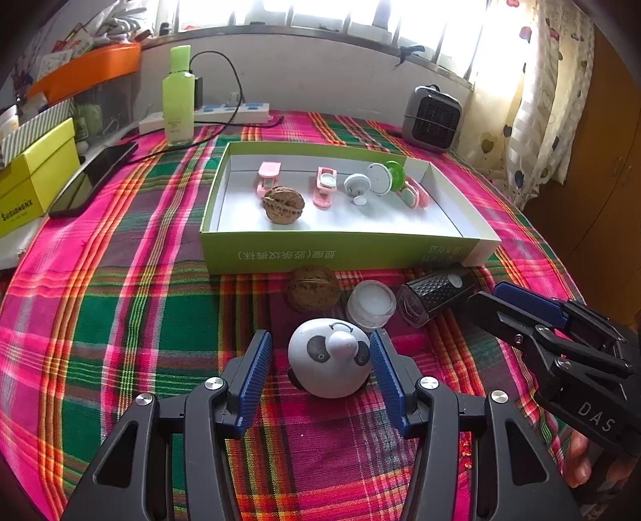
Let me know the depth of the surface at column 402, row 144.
16.6 inches.
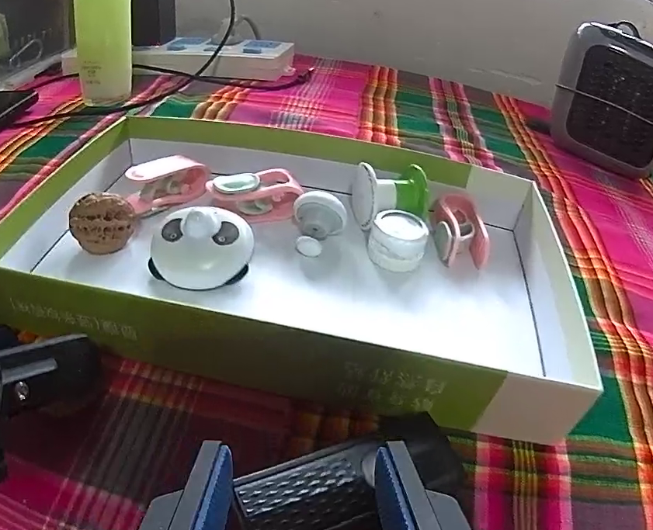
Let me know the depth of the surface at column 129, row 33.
14.1 inches.
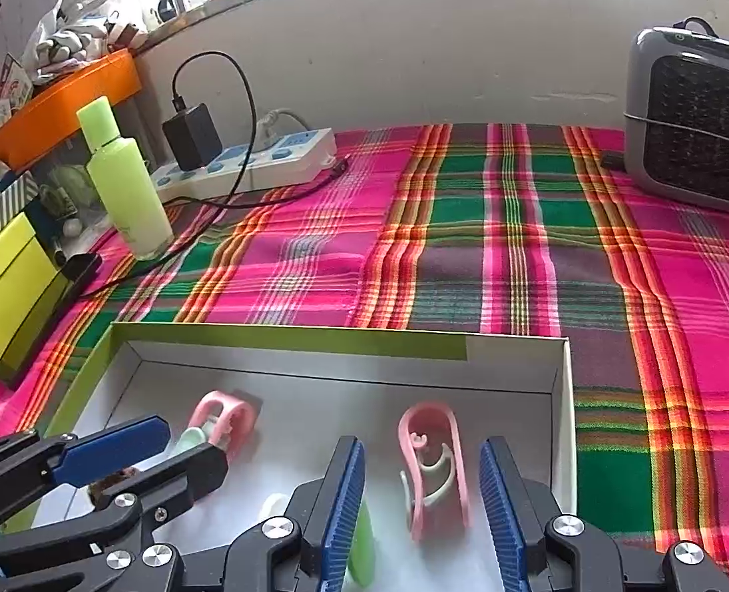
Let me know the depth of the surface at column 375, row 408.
6.8 inches.
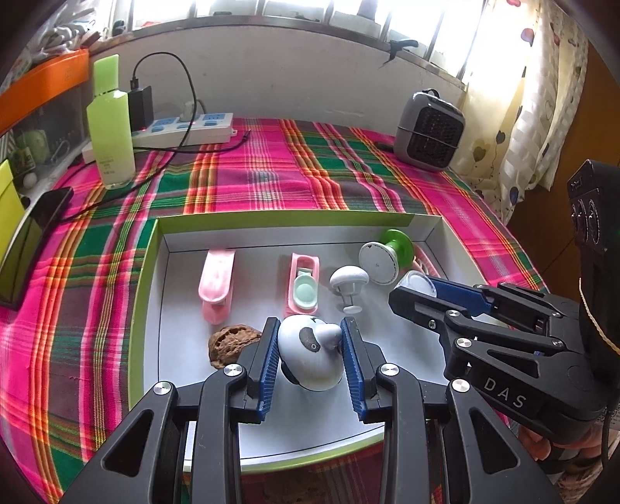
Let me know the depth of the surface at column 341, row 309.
6.3 inches.
